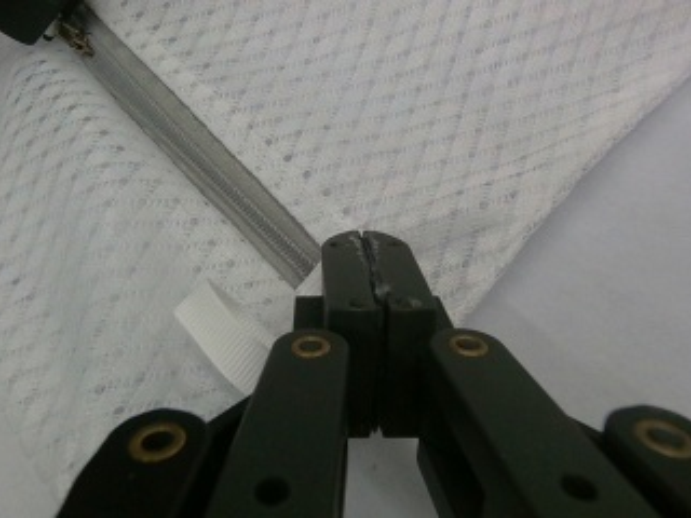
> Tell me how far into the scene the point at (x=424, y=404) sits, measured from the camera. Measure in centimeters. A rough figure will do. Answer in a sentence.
From where the picture was taken, the point at (x=424, y=404) is about 7 centimeters away.
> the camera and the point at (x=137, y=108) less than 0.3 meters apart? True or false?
True
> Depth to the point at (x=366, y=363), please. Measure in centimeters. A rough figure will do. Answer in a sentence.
In this image, the depth of the point at (x=366, y=363) is roughly 8 centimeters.
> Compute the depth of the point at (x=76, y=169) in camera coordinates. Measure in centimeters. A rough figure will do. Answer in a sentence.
In this image, the depth of the point at (x=76, y=169) is roughly 13 centimeters.
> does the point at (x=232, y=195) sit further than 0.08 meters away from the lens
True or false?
True
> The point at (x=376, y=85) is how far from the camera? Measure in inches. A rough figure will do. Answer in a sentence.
The distance between the lens and the point at (x=376, y=85) is 6 inches.
